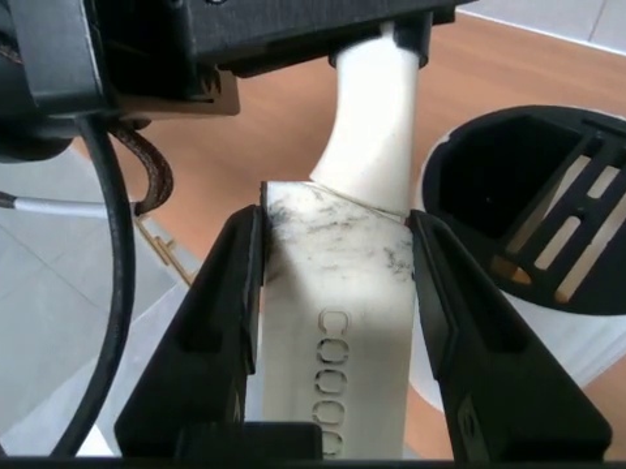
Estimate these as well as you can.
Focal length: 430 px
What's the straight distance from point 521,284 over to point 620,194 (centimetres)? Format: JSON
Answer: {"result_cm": 8.6}
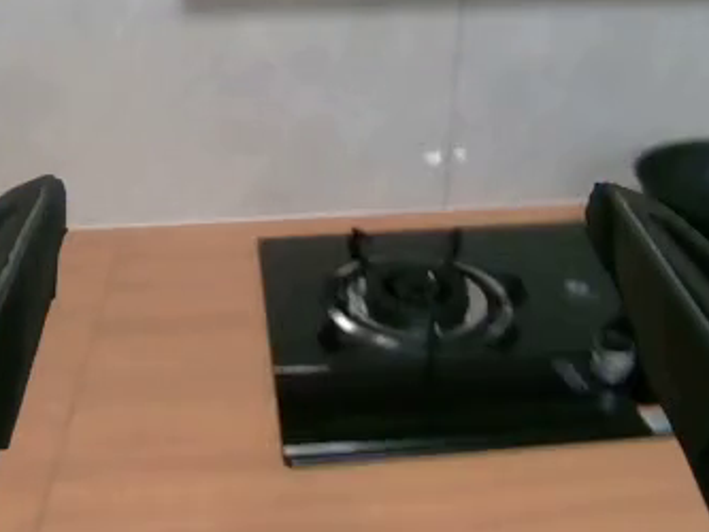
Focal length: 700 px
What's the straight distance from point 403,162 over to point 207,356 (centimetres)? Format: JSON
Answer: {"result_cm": 45.6}
